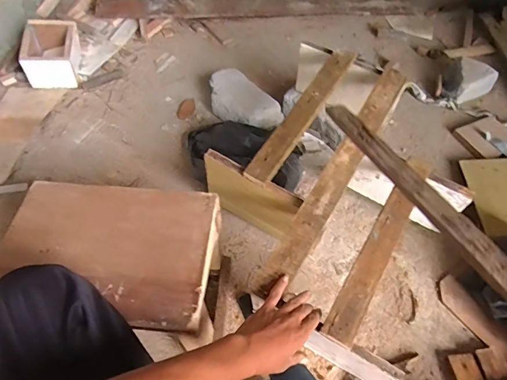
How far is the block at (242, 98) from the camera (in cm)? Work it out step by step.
Edges: (212, 73), (277, 126)
Physical size ≈ 22.0 cm
Size in the image = sqrt((277 - 212)^2 + (126 - 73)^2) = 84 px
Focal length ≈ 400 px
Distance = focal length * physical size / size in the image = 400 * 22.0 / 84 = 104.8 cm
